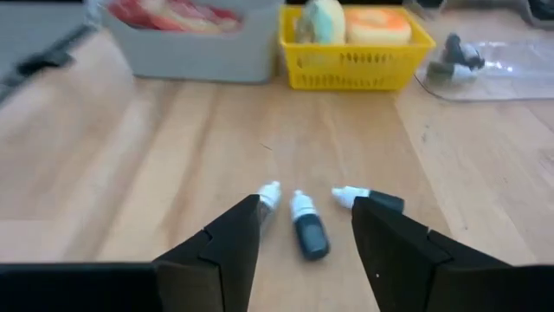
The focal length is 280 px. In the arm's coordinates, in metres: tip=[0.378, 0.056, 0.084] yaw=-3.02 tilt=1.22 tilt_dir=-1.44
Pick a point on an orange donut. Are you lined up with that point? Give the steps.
Orange donut: at (377, 26)
Spot straight below the gripper: (301, 294)
Gap right in the picture ≈ 0.091 m
Gap up in the picture ≈ 0.237 m
Picture right, in the arm's axes = (cos(yaw), sin(yaw)) = (cos(-3.02), sin(-3.02)) = (-0.993, -0.121)
Picture up, in the arm's axes = (-sin(yaw), cos(yaw)) = (0.121, -0.993)
Move = gap right · picture right + gap up · picture up = 0.091 · (-0.993, -0.121) + 0.237 · (0.121, -0.993) = (-0.062, -0.246) m
Target = tip + move = (0.378, 0.056) + (-0.062, -0.246) = (0.316, -0.190) m
Length of the move = √((-0.062)² + (-0.246)²) = 0.254 m
Lined up (within 0.02 m)? 0.254 ≥ 0.02, so no
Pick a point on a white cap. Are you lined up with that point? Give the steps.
White cap: at (344, 194)
Spot straight below the gripper: (301, 294)
Gap right in the picture ≈ 0.034 m
Gap up in the picture ≈ 0.062 m
Picture right, in the arm's axes = (cos(yaw), sin(yaw)) = (cos(-3.02), sin(-3.02)) = (-0.993, -0.121)
Picture up, in the arm's axes = (-sin(yaw), cos(yaw)) = (0.121, -0.993)
Move = gap right · picture right + gap up · picture up = 0.034 · (-0.993, -0.121) + 0.062 · (0.121, -0.993) = (-0.026, -0.066) m
Target = tip + move = (0.378, 0.056) + (-0.026, -0.066) = (0.352, -0.010) m
Length of the move = √((-0.026)² + (-0.066)²) = 0.071 m
Lined up (within 0.02 m)? 0.071 ≥ 0.02, so no
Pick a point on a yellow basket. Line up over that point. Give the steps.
Yellow basket: at (327, 68)
Spot straight below the gripper: (301, 294)
Gap right in the picture ≈ 0.038 m
Gap up in the picture ≈ 0.209 m
Picture right, in the arm's axes = (cos(yaw), sin(yaw)) = (cos(-3.02), sin(-3.02)) = (-0.993, -0.121)
Picture up, in the arm's axes = (-sin(yaw), cos(yaw)) = (0.121, -0.993)
Move = gap right · picture right + gap up · picture up = 0.038 · (-0.993, -0.121) + 0.209 · (0.121, -0.993) = (-0.012, -0.212) m
Target = tip + move = (0.378, 0.056) + (-0.012, -0.212) = (0.366, -0.156) m
Length of the move = √((-0.012)² + (-0.212)²) = 0.212 m
Lined up already (within 0.02 m)? 0.212 ≥ 0.02, so no
